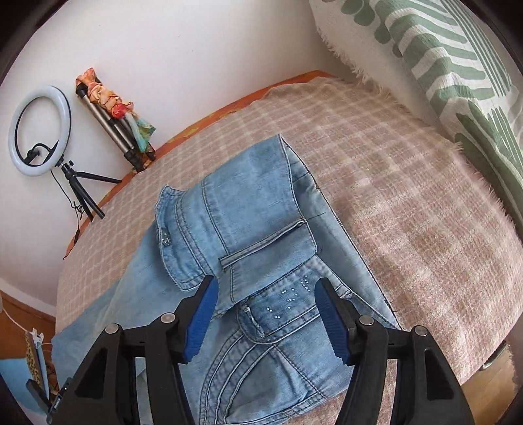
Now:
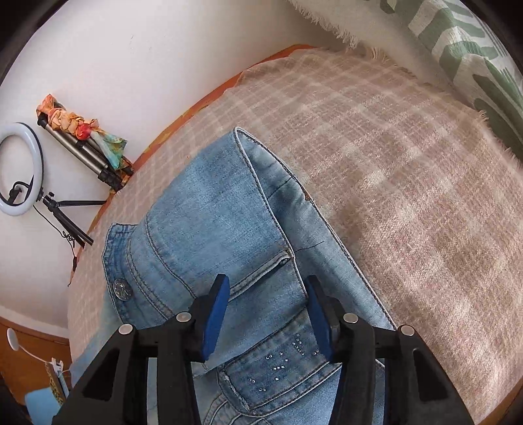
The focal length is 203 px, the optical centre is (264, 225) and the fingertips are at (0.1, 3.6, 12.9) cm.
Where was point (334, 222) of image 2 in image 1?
[333, 207]
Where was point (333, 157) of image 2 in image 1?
[335, 166]
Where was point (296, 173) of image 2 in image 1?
[311, 172]
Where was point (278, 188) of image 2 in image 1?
[298, 178]
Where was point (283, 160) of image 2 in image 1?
[304, 161]
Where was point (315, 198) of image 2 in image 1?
[320, 191]
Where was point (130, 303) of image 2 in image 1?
[169, 249]
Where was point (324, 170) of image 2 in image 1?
[328, 174]
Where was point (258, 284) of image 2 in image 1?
[281, 238]
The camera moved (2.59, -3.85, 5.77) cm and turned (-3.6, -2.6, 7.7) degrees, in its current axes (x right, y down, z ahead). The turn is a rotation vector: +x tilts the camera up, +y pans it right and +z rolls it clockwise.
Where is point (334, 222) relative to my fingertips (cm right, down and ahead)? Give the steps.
Match in image 1: (333, 207)
Lens distortion: small
Without the rotation = (333, 207) rotated by (3.6, 2.6, -7.7) degrees = (340, 184)
Parallax in y = 184 - 222 = -38 px
Pixels from centre = 184 - 225 = -41 px
Depth = (focal length · move down - pixels from centre · move ahead) / parallax = (203 · (-3.85) - (-41) · 5.77) / (-38) = (-781.55 - (-236.57)) / (-38) = -544.98 / (-38) = 14.3 cm
Right of the camera ≈ 5.1 cm
Down from the camera ≈ -0.2 cm
From the fingertips = (right, down, depth) - fingertips = (5.1, -0.2, 14.3) - (0.1, 3.6, 12.9) = (5.0, -3.8, 1.4) cm
Between the fingers? no
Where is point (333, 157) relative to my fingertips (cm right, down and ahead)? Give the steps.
Match in image 1: (335, 166)
Lens distortion: too large to triangulate
Estimated depth ≈ 15.6 cm
Right of the camera ≈ 5.8 cm
Down from the camera ≈ -5.7 cm
From the fingertips = (right, down, depth) - fingertips = (5.8, -5.7, 15.6) - (0.1, 3.6, 12.9) = (5.7, -9.3, 2.7) cm
Between the fingers? no
